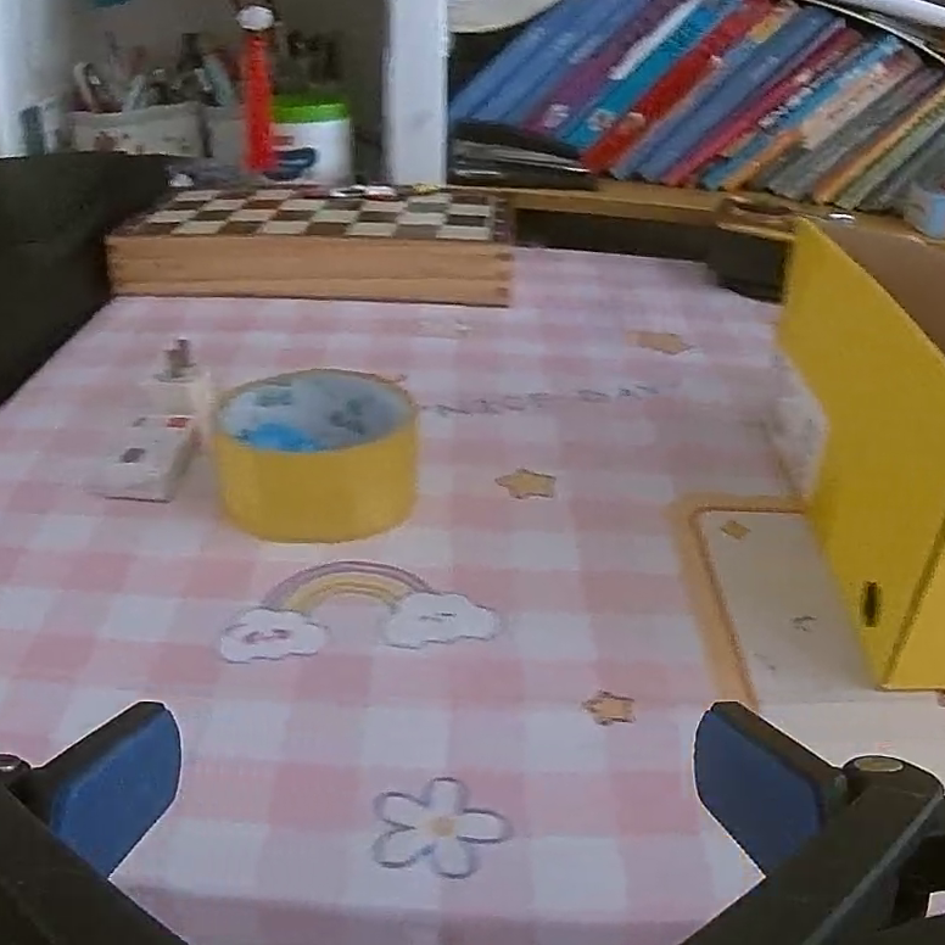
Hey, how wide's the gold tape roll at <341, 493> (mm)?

86 millimeters

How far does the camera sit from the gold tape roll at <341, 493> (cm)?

37.4 centimeters

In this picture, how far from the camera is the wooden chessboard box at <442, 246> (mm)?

592 millimeters

